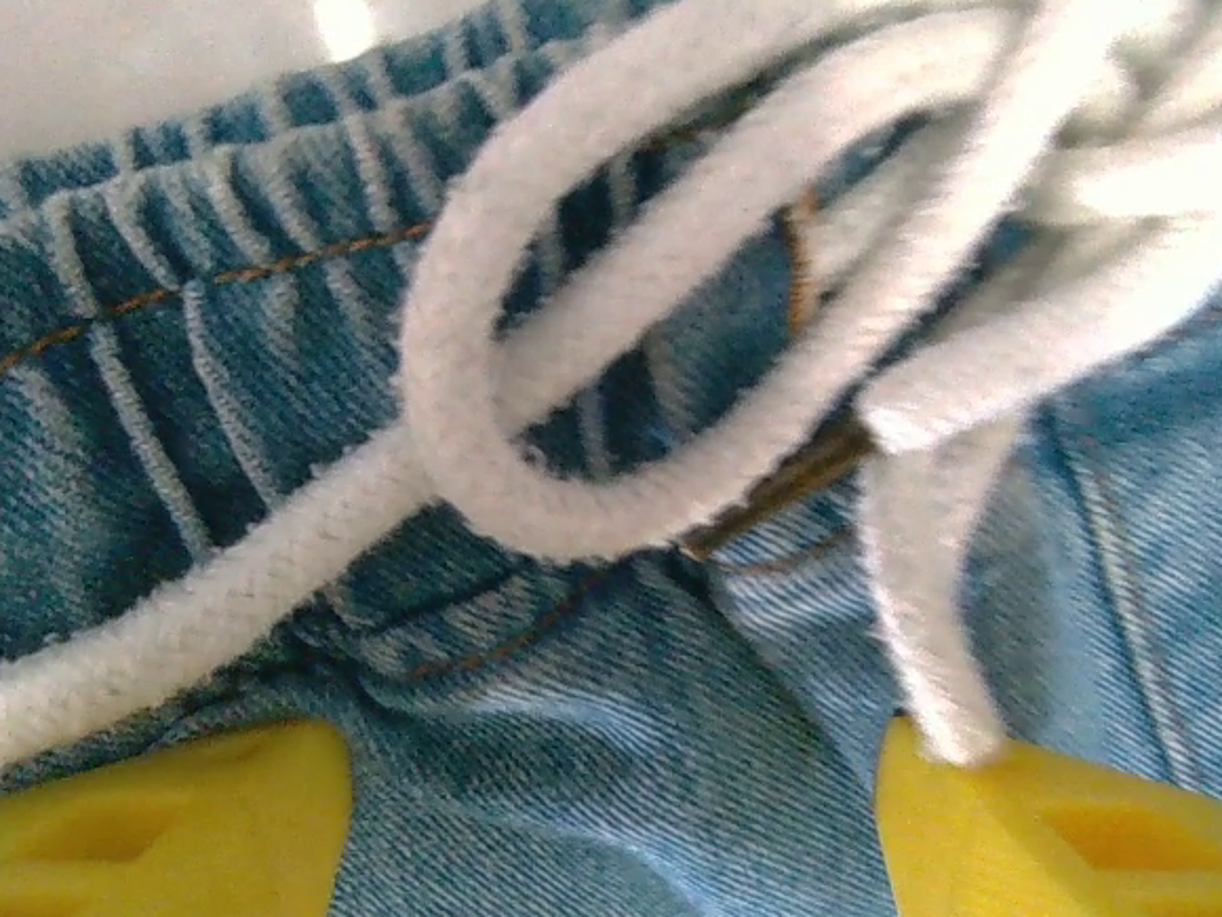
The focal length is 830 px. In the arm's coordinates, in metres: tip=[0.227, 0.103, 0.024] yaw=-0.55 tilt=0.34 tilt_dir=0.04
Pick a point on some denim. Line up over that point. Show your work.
Denim: pixel (609, 755)
Where the gripper would land: (614, 754)
Error right in the picture ≈ -0.001 m
Error up in the picture ≈ -0.001 m
Picture right, in the arm's axes = (cos(yaw), sin(yaw)) = (cos(-0.55), sin(-0.55)) = (0.853, -0.523)
Picture up, in the arm's axes = (-sin(yaw), cos(yaw)) = (0.523, 0.853)
Move = error right * picture right + error up * picture up = -0.001 * (0.853, -0.523) + (-0.001) * (0.523, 0.853) = (-0.001, 0.000) m
Target = tip + move = (0.227, 0.103) + (-0.001, 0.000) = (0.226, 0.103) m
Distance to move = sqrt((-0.001)^2 + 0.000^2) = 0.001 m
Lined up already (within 0.02 m)? 0.001 < 0.02, so yes
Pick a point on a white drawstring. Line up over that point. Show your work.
White drawstring: pixel (1046, 70)
Where the gripper would land: (614, 754)
Error right in the picture ≈ 0.038 m
Error up in the picture ≈ 0.072 m
Picture right, in the arm's axes = (cos(yaw), sin(yaw)) = (cos(-0.55), sin(-0.55)) = (0.853, -0.523)
Picture up, in the arm's axes = (-sin(yaw), cos(yaw)) = (0.523, 0.853)
Move = error right * picture right + error up * picture up = 0.038 * (0.853, -0.523) + 0.072 * (0.523, 0.853) = (0.070, 0.042) m
Target = tip + move = (0.227, 0.103) + (0.070, 0.042) = (0.297, 0.145) m
Distance to move = sqrt(0.070^2 + 0.042^2) = 0.082 m
Lined up already (within 0.02 m)? 0.082 >= 0.02, so no
